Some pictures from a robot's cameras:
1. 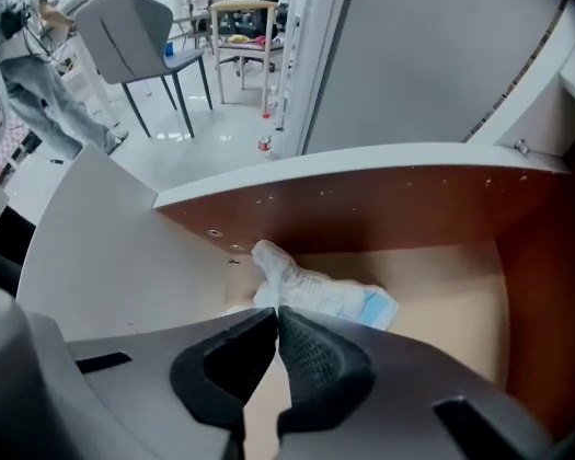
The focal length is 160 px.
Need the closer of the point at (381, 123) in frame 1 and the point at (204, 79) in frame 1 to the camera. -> the point at (381, 123) in frame 1
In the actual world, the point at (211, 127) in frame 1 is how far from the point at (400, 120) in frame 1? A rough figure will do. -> ~1099 millimeters
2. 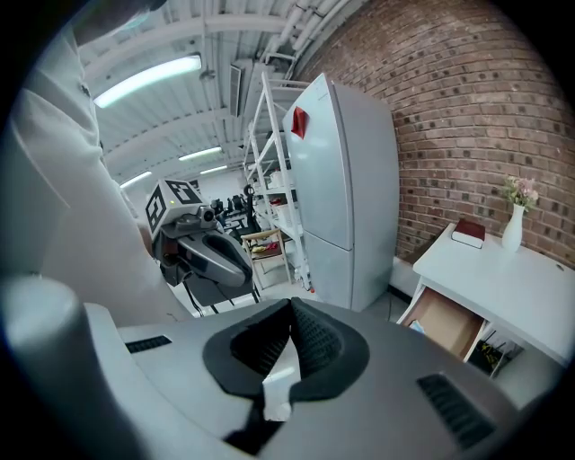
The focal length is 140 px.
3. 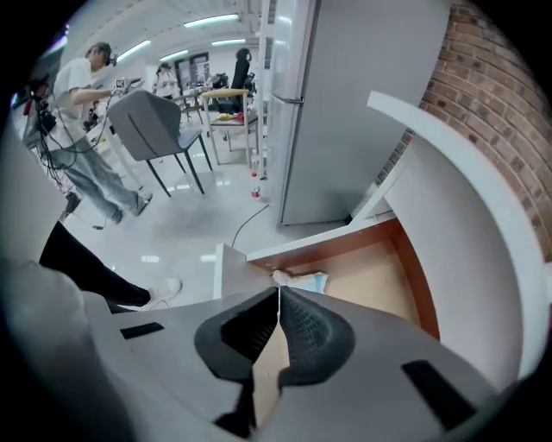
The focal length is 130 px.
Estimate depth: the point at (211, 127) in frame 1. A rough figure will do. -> ~962 millimeters
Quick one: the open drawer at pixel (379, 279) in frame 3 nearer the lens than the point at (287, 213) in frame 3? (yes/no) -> yes
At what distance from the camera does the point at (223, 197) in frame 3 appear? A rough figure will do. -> ~1094 millimeters
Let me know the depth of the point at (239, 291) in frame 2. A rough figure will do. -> ~913 millimeters
